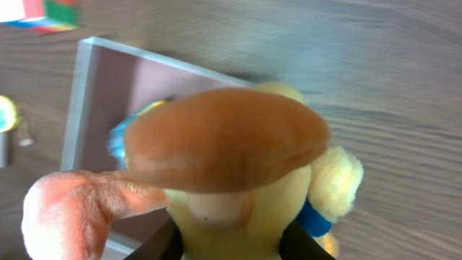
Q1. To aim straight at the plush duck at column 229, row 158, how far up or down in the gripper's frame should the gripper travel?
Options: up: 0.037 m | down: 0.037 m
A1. up: 0.037 m

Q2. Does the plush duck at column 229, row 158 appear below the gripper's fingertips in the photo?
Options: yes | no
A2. no

